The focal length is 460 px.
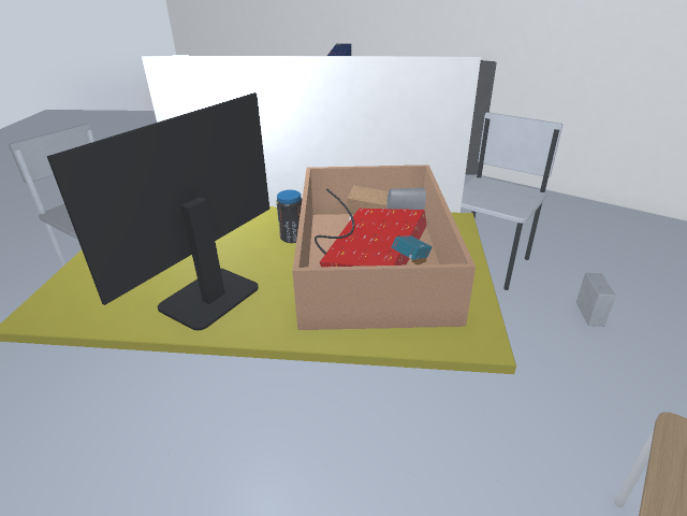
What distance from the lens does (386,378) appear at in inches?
82.80

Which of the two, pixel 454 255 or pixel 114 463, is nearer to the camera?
pixel 454 255

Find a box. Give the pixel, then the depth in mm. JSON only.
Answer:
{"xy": [375, 238], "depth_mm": 1245}

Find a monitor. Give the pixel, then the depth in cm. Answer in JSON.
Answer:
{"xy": [169, 204], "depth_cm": 101.5}

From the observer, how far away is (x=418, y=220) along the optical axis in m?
1.264

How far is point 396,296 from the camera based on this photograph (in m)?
1.053

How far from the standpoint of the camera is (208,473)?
1.728 m

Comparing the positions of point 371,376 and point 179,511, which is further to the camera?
point 371,376

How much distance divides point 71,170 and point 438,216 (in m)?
0.906

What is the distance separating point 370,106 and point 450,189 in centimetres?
46.7

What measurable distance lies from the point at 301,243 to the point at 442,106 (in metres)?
0.942

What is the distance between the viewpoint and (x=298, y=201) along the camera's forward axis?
4.541 feet

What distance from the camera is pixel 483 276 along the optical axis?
1275mm

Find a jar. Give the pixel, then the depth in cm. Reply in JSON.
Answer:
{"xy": [289, 214], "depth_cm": 138.2}

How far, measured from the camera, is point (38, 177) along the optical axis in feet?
8.103

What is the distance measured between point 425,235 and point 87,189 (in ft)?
3.121

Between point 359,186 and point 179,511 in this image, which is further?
point 179,511

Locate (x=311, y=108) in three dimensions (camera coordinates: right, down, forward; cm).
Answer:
(-12.2, -57.5, 178.3)

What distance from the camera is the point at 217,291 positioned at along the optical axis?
118.7 cm

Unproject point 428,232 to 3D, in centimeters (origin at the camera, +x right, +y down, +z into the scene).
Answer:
(27.1, -8.0, 147.6)
